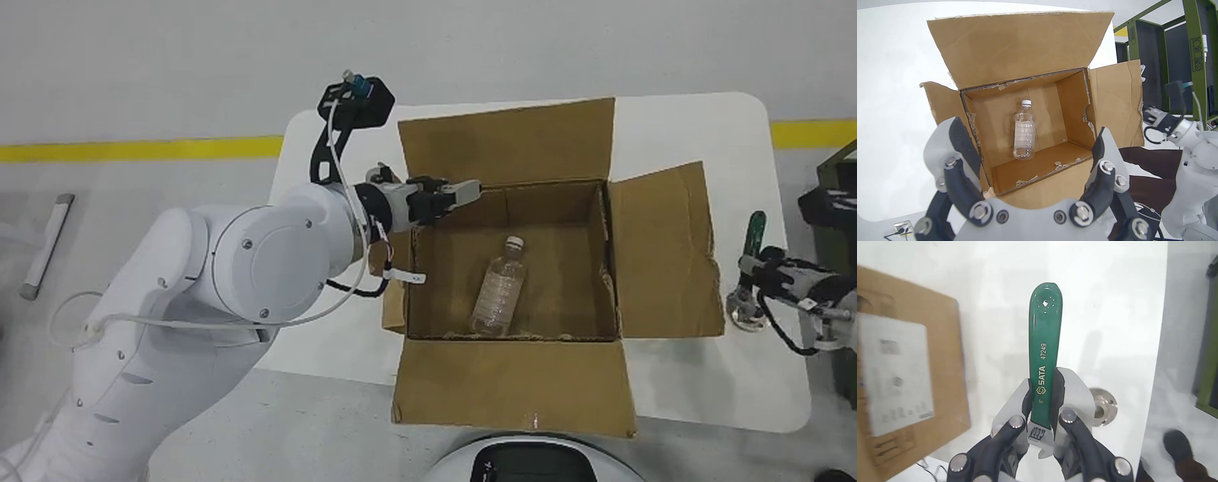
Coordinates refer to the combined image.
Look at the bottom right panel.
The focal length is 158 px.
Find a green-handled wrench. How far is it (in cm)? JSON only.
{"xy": [1044, 326], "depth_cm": 10.5}
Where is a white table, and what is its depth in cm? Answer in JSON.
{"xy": [1102, 280], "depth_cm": 19.9}
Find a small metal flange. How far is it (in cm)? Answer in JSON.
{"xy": [1102, 407], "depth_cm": 20.4}
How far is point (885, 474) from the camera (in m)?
0.158
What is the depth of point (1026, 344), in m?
0.242
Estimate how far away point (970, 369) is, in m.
0.281
